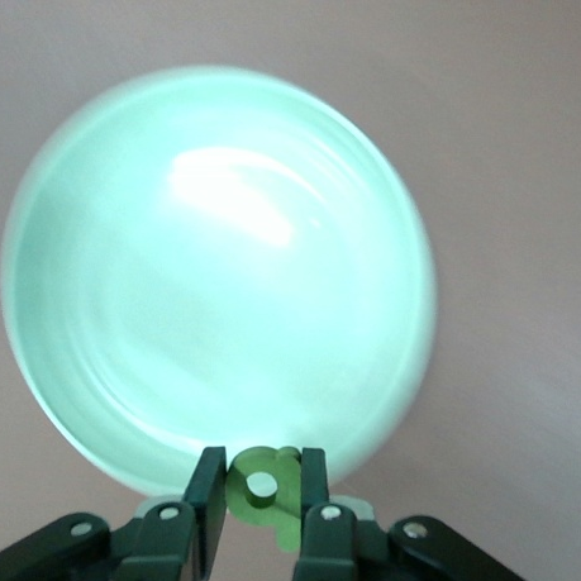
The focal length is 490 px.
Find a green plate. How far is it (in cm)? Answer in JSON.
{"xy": [219, 272], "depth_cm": 24.6}
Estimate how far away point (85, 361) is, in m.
0.251
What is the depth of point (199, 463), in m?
0.148
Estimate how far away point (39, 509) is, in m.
0.268
